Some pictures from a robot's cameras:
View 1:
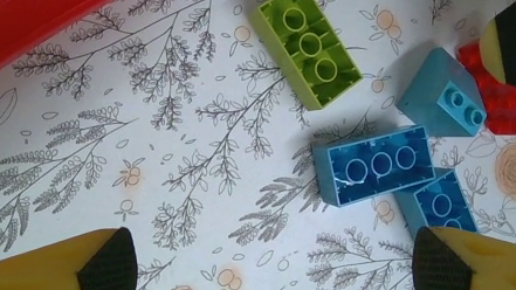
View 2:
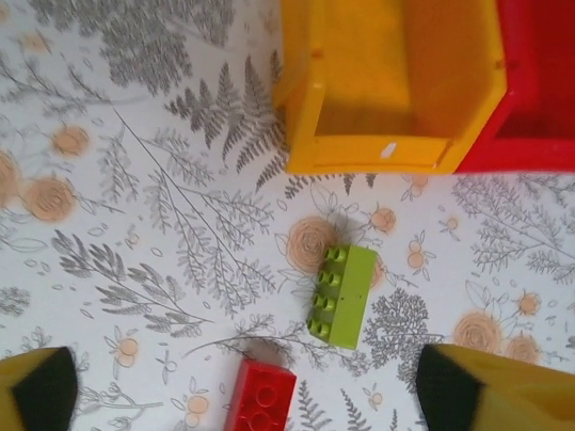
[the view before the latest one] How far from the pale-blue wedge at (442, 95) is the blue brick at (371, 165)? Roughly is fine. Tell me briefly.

Roughly 5 centimeters.

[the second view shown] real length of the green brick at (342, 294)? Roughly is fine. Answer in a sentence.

It's about 6 centimeters long.

